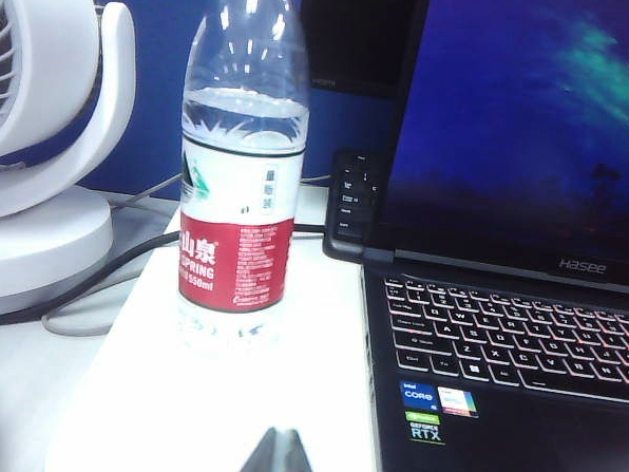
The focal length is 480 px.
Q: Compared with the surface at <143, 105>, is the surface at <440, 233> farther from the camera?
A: No
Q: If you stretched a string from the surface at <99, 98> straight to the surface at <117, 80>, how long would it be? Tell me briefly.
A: ~0.021m
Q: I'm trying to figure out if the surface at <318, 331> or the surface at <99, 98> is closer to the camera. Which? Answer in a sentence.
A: The surface at <318, 331> sits closer.
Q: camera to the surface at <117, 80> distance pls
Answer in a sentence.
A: The camera is 0.386m from the surface at <117, 80>.
